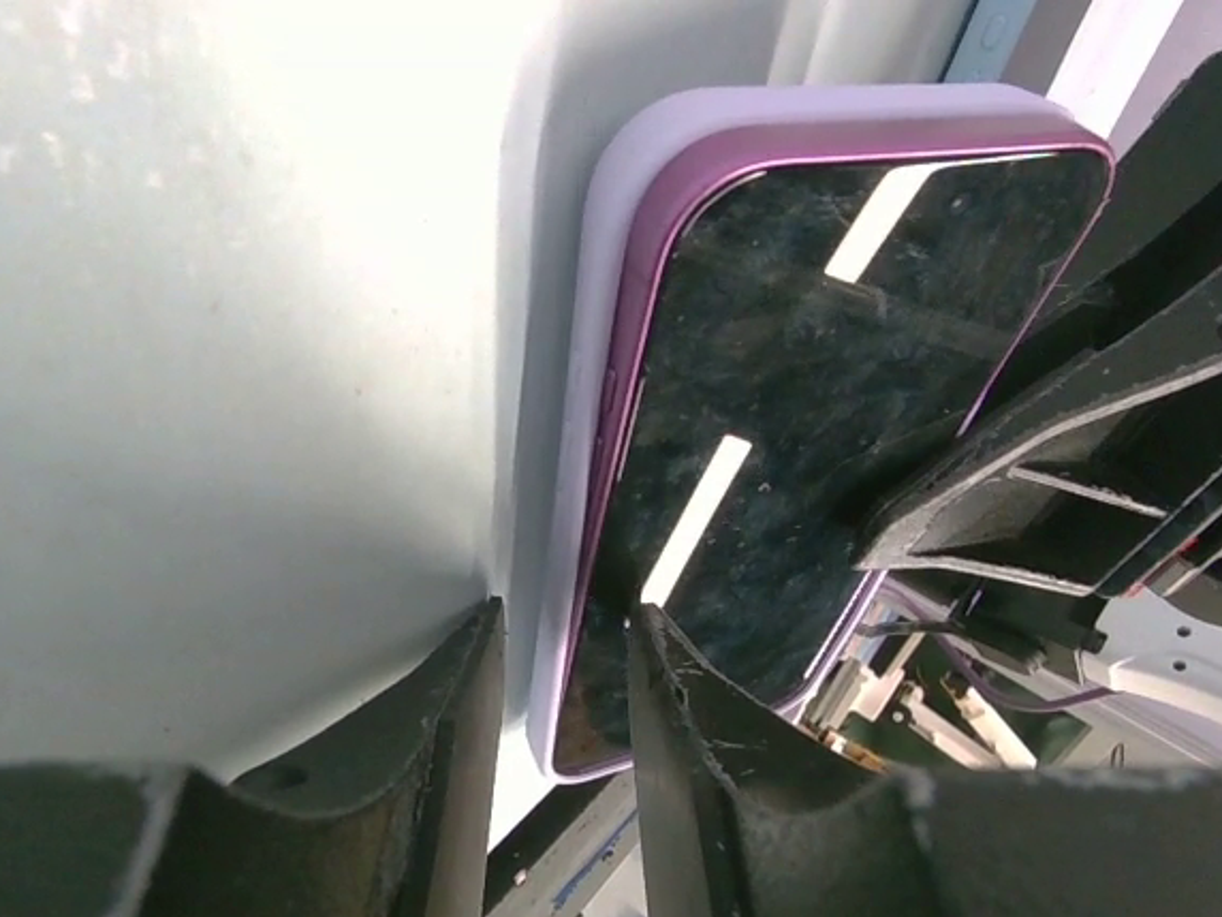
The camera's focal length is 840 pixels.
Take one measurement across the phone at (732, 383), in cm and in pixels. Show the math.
Actual size ≈ 13.7 cm
Endpoints: (530, 726), (908, 86)
Apparent size = √((908 − 530)² + (726 − 86)²) = 743 px
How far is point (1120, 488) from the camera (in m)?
0.18
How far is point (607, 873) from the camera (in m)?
0.38
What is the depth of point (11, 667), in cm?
7.5
